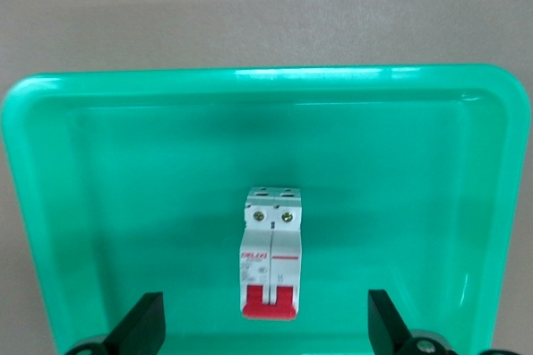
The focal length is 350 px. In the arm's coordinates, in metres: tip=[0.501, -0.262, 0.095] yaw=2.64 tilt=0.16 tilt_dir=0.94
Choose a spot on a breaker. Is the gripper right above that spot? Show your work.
Breaker: at (270, 254)
Where the gripper would land: (270, 258)
Offset right in the picture ≈ -0.001 m
Offset up in the picture ≈ 0.003 m
Picture right, in the arm's axes = (cos(yaw), sin(yaw)) = (cos(2.64), sin(2.64)) = (-0.877, 0.481)
Picture up, in the arm's axes = (-sin(yaw), cos(yaw)) = (-0.481, -0.877)
Move = offset right × picture right + offset up × picture up = -0.001 × (-0.877, 0.481) + 0.003 × (-0.481, -0.877) = (-0.001, -0.003) m
New position = tip + move = (0.501, -0.262) + (-0.001, -0.003) = (0.500, -0.265) m
Distance to move = √((-0.001)² + (-0.003)²) = 0.003 m
Lined up (within 0.02 m)? 0.003 < 0.02, so yes
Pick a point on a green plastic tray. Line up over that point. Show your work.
Green plastic tray: at (136, 165)
Where the gripper would land: (270, 258)
Offset right in the picture ≈ -0.100 m
Offset up in the picture ≈ 0.040 m
Picture right, in the arm's axes = (cos(yaw), sin(yaw)) = (cos(2.64), sin(2.64)) = (-0.877, 0.481)
Picture up, in the arm's axes = (-sin(yaw), cos(yaw)) = (-0.481, -0.877)
Move = offset right × picture right + offset up × picture up = -0.100 × (-0.877, 0.481) + 0.040 × (-0.481, -0.877) = (0.068, -0.083) m
New position = tip + move = (0.501, -0.262) + (0.068, -0.083) = (0.569, -0.345) m
Distance to move = √(0.068² + (-0.083)²) = 0.107 m
Lined up to begin with (within 0.02 m)? 0.107 ≥ 0.02, so no
